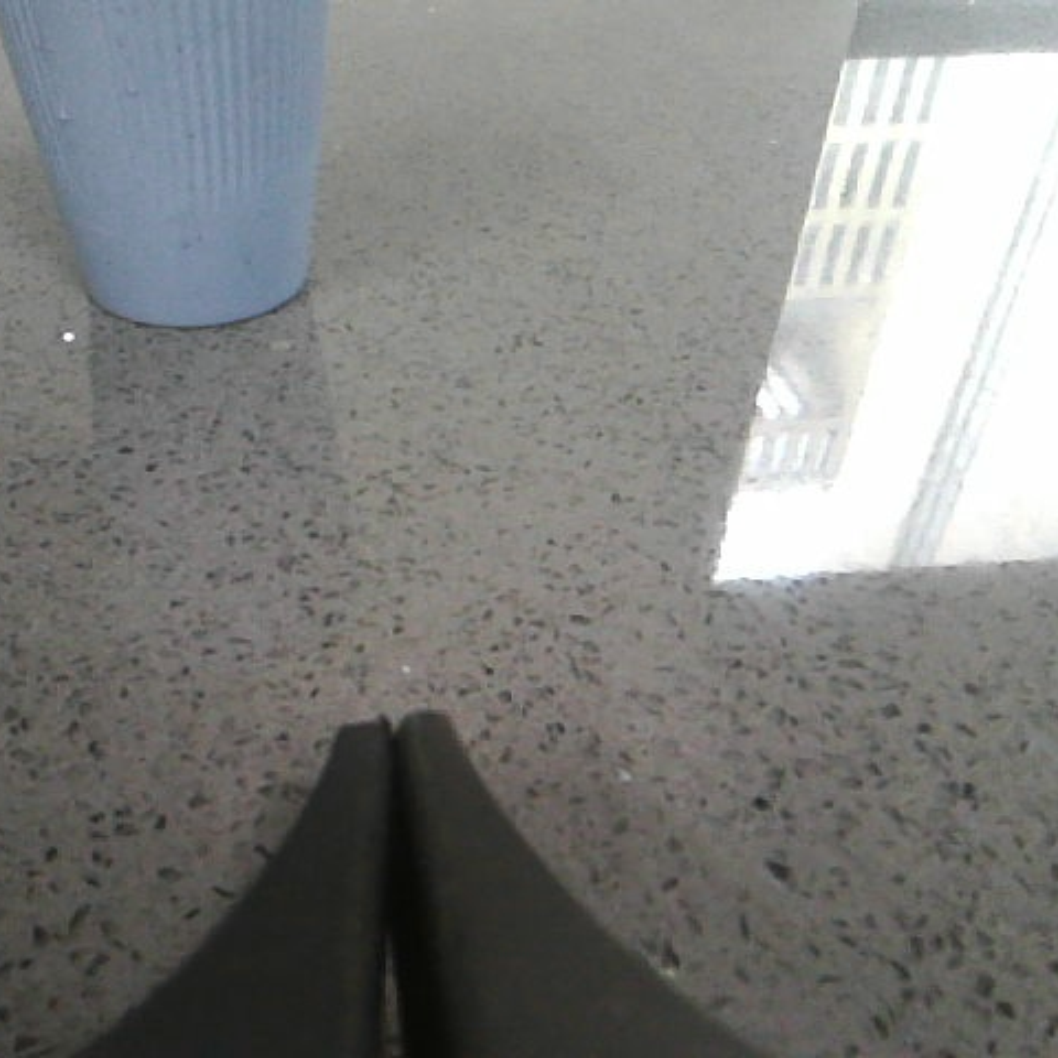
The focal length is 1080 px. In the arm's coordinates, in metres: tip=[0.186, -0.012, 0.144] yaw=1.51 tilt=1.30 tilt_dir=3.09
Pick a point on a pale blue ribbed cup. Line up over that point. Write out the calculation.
Pale blue ribbed cup: pixel (166, 144)
Spot straight below the gripper: (414, 956)
Gap right in the picture ≈ -0.046 m
Gap up in the picture ≈ 0.154 m
Picture right, in the arm's axes = (cos(yaw), sin(yaw)) = (cos(1.51), sin(1.51)) = (0.061, 0.998)
Picture up, in the arm's axes = (-sin(yaw), cos(yaw)) = (-0.998, 0.061)
Move = gap right × picture right + gap up × picture up = -0.046 × (0.061, 0.998) + 0.154 × (-0.998, 0.061) = (-0.156, -0.037) m
Goal = tip + move = (0.186, -0.012) + (-0.156, -0.037) = (0.030, -0.049) m
Distance to move = √((-0.156)² + (-0.037)²) = 0.160 m
Lined up already (within 0.02 m)? 0.160 ≥ 0.02, so no
